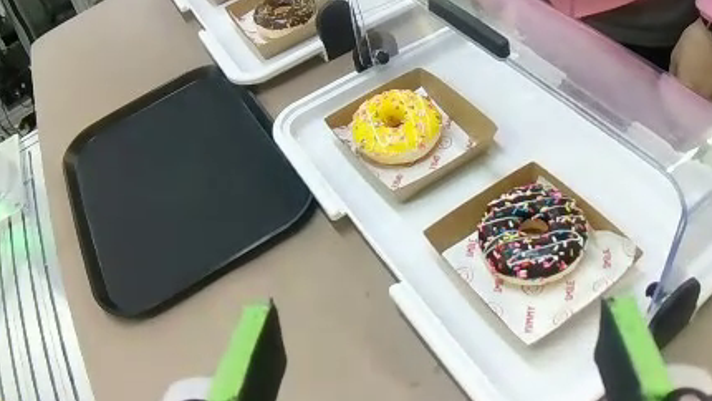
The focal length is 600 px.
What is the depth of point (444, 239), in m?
0.514
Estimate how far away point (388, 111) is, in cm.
62.9
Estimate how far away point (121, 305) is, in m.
0.570
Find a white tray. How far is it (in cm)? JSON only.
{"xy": [532, 390], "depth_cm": 40.9}
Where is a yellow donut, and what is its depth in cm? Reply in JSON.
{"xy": [394, 128], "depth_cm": 61.2}
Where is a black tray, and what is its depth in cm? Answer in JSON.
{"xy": [181, 183], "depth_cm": 69.3}
